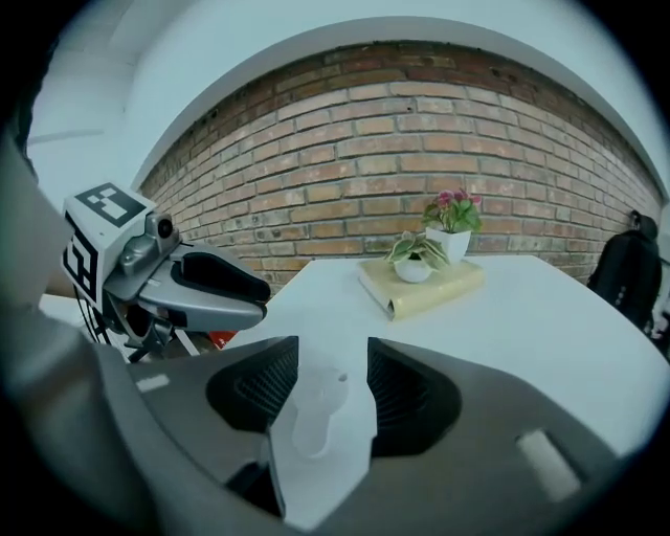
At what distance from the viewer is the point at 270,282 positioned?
63.6cm

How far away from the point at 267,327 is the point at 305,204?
1.261 ft

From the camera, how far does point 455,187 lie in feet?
1.165

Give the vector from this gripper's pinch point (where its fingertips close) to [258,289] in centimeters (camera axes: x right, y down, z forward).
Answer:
(-7.4, -2.6, 4.6)

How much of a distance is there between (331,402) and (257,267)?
610 mm

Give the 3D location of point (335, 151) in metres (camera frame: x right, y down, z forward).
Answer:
(-0.002, -0.325, 0.404)

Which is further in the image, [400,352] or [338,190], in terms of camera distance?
[338,190]

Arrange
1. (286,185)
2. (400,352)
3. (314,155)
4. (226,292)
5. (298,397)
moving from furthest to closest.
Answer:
(286,185) → (314,155) → (298,397) → (226,292) → (400,352)

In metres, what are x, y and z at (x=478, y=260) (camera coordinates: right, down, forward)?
(0.417, -0.008, 0.370)

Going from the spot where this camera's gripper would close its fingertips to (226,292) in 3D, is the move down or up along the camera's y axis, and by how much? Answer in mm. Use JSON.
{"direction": "up", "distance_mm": 29}

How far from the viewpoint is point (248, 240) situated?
590mm

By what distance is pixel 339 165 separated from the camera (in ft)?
1.366

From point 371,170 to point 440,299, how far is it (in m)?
0.372

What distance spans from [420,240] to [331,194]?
328mm

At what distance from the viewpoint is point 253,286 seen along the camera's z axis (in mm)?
150

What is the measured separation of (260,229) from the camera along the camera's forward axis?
1.831 feet

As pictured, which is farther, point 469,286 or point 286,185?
point 286,185

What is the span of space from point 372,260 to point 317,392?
10.47 inches

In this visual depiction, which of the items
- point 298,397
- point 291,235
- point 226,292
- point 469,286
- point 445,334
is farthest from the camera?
point 291,235

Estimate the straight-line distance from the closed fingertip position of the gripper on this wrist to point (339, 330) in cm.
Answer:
12.8

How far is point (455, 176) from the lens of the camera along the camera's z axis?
1.129ft

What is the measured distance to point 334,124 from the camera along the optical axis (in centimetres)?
37.2

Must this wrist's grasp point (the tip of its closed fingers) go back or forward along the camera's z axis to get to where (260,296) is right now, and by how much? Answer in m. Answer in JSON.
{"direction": "forward", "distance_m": 0.048}

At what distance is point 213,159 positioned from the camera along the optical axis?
0.500 meters

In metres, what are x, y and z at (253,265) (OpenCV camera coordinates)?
(-0.351, 0.010, 0.628)

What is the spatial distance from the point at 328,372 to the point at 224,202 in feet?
2.345

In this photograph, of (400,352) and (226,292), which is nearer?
(400,352)
